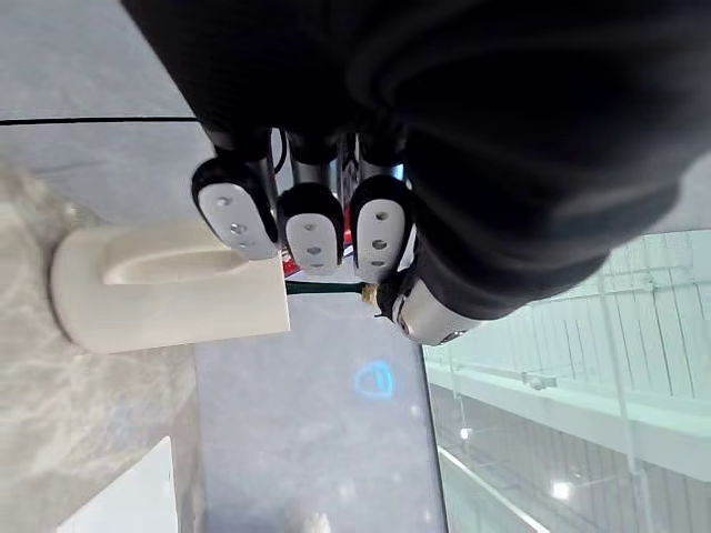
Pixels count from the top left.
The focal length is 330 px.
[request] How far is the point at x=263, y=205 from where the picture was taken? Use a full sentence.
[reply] From the viewpoint of this photo, the point at x=263, y=205 is 10.1 centimeters away.
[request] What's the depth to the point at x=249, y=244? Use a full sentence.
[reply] The point at x=249, y=244 appears at a camera distance of 11.5 centimeters.
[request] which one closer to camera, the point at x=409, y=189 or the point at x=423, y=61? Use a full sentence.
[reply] Between the point at x=409, y=189 and the point at x=423, y=61, the one more in the foreground is the point at x=423, y=61.
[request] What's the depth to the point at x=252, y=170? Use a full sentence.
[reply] From the lens, the point at x=252, y=170 is about 9.1 centimeters away.
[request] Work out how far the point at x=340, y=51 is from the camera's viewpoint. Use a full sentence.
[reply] From the viewpoint of this photo, the point at x=340, y=51 is 5.3 centimeters away.
